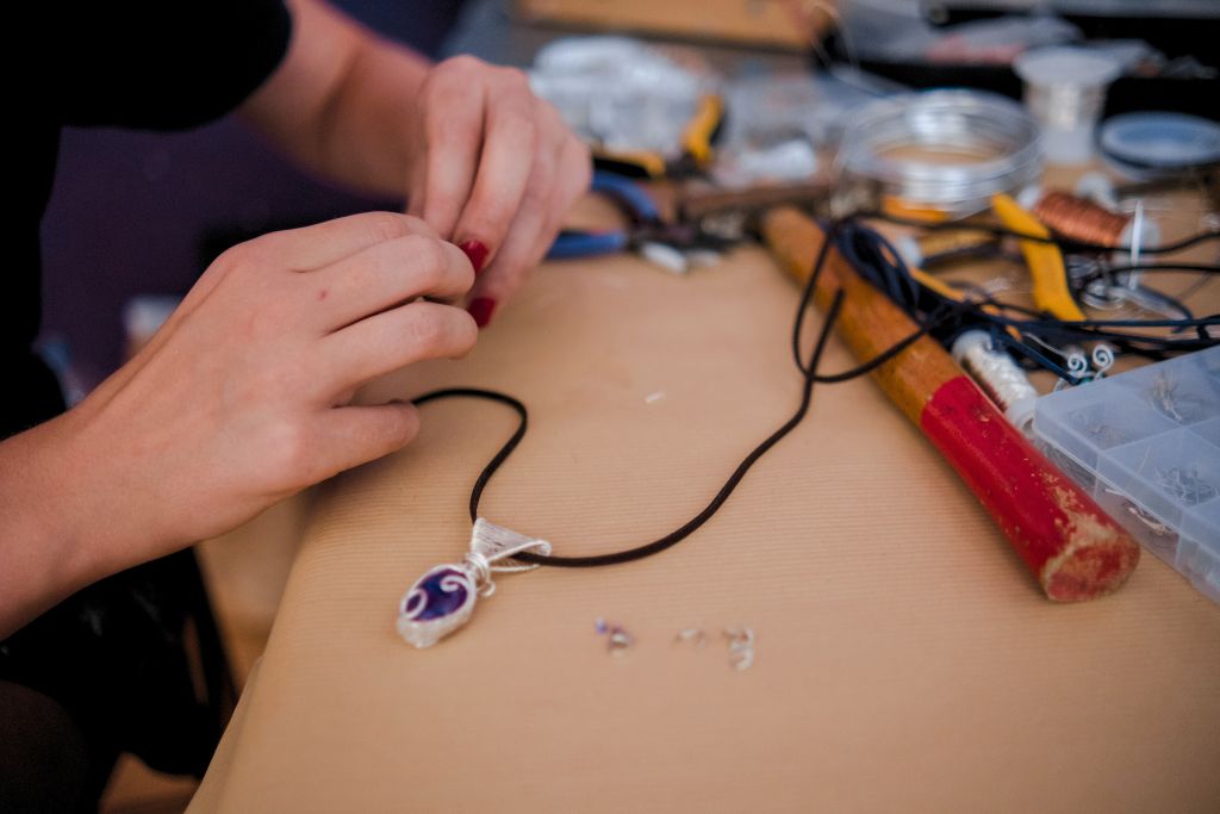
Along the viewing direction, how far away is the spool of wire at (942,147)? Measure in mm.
621 millimeters
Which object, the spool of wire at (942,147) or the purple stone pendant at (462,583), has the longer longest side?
the spool of wire
